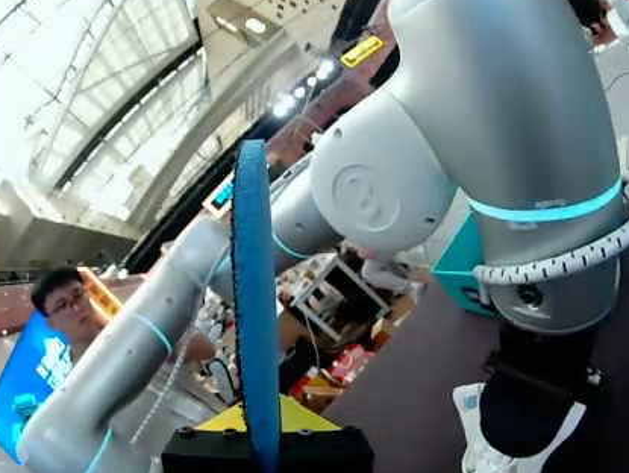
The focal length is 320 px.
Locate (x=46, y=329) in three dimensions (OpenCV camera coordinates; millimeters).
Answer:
(-1151, 369, 975)

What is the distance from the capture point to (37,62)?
9.453 ft

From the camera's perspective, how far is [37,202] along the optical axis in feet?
12.936

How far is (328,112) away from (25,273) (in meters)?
6.957

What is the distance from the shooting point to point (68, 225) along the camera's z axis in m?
4.648

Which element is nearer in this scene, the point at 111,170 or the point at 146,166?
the point at 111,170

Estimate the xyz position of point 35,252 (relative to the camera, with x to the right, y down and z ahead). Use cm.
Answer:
(-491.7, 9.2, 409.4)

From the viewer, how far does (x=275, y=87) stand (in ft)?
22.108

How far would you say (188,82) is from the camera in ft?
19.793

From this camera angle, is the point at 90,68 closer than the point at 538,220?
No

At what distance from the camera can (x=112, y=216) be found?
6.238 metres

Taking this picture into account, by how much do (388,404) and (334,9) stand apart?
7.340 metres

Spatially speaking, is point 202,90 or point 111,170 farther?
point 202,90

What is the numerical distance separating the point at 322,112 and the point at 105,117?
14.971ft

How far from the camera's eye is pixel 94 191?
554.4 cm

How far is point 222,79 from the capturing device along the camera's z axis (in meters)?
6.292

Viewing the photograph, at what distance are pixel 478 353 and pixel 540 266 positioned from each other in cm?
57.3

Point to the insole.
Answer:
(253, 302)
